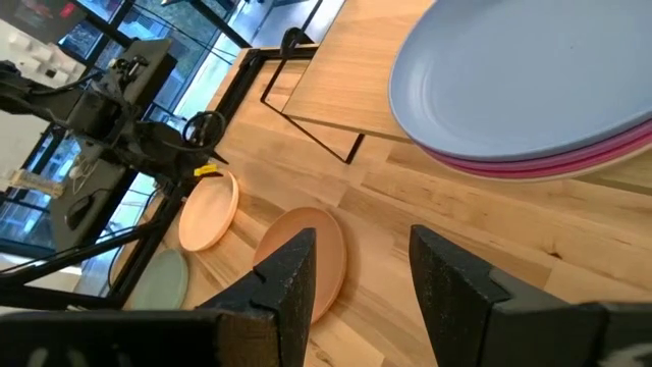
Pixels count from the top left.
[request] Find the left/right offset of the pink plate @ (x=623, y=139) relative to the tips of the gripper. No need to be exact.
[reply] Right 5 inches.
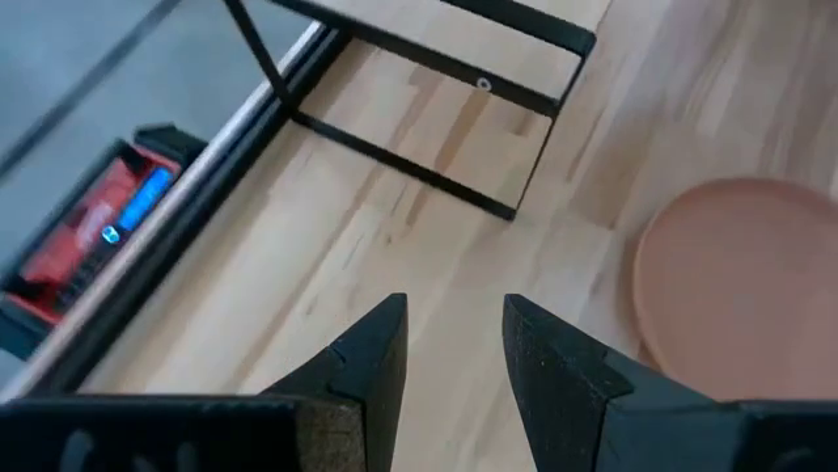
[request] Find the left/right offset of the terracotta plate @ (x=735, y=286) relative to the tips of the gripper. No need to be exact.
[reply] Right 8 inches.
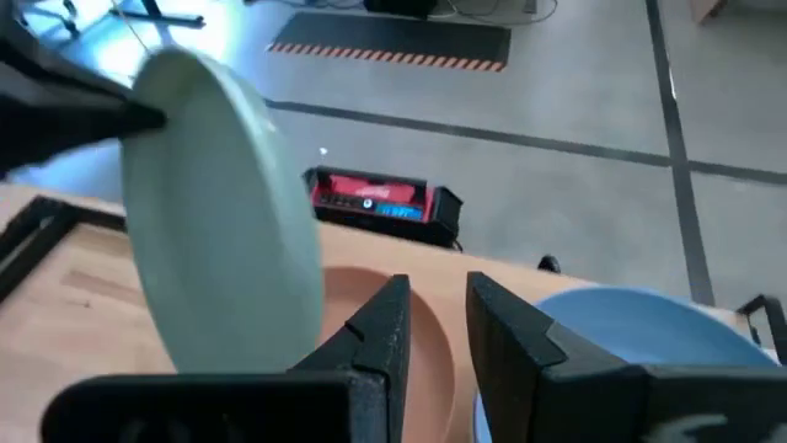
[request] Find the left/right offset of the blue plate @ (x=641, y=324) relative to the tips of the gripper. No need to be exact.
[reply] Right 7 inches.
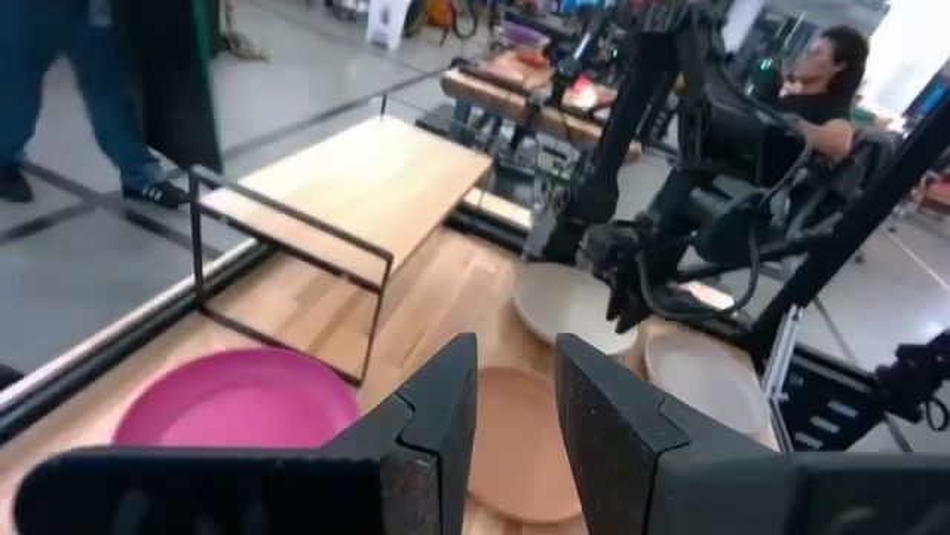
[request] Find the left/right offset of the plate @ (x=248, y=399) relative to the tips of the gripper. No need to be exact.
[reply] Left 9 inches.
